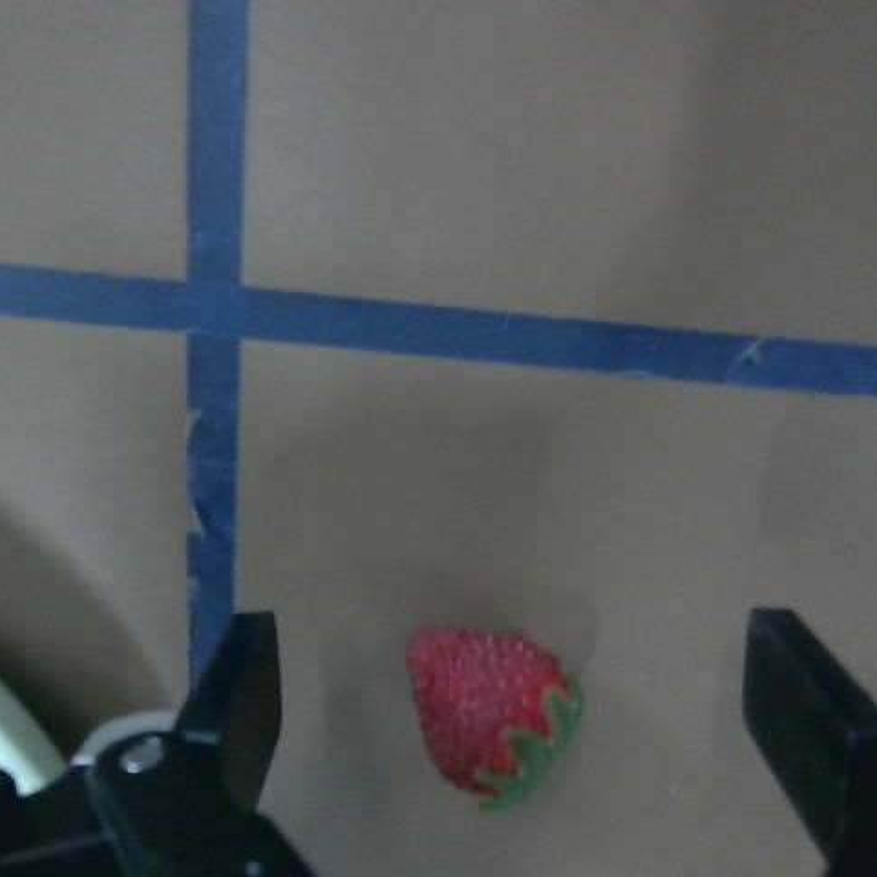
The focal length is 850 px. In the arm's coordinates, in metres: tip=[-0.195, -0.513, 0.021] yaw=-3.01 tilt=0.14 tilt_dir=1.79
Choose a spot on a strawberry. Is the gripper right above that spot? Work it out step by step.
Strawberry: at (497, 704)
Where the gripper would land: (505, 591)
Offset right in the picture ≈ -0.002 m
Offset up in the picture ≈ -0.015 m
Picture right, in the arm's axes = (cos(yaw), sin(yaw)) = (cos(-3.01), sin(-3.01)) = (-0.991, -0.131)
Picture up, in the arm's axes = (-sin(yaw), cos(yaw)) = (0.131, -0.991)
Move = offset right × picture right + offset up × picture up = -0.002 × (-0.991, -0.131) + (-0.015) × (0.131, -0.991) = (0.000, 0.015) m
Goal = tip + move = (-0.195, -0.513) + (0.000, 0.015) = (-0.195, -0.498) m
Distance to move = √(0.000² + 0.015²) = 0.015 m
Lined up (within 0.02 m)? 0.015 < 0.02, so yes
